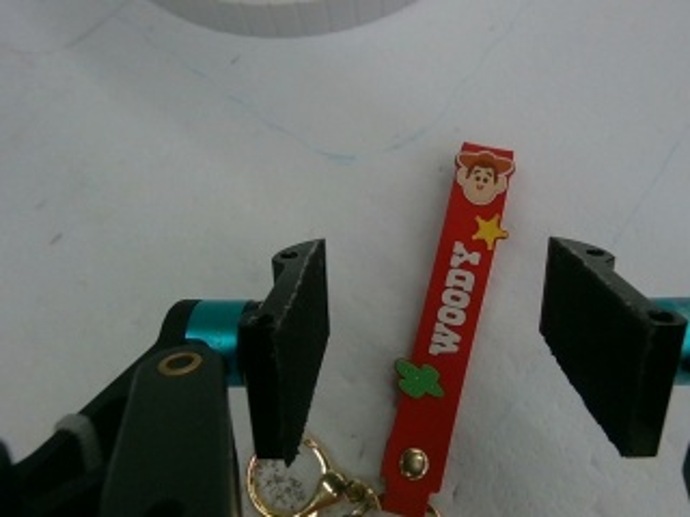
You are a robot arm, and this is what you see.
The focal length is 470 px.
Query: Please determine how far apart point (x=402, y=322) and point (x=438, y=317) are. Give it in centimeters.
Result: 1.3
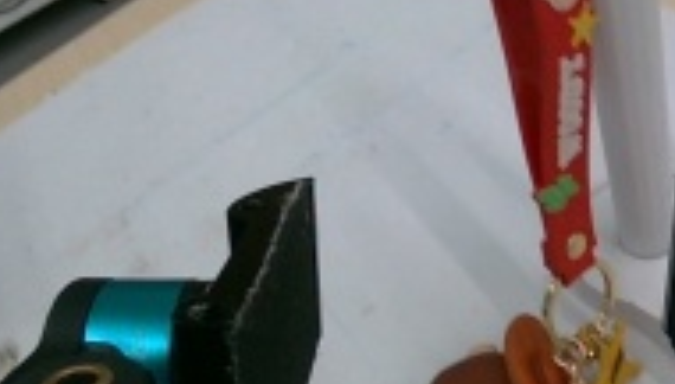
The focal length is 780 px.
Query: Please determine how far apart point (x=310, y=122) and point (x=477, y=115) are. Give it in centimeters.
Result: 8.6
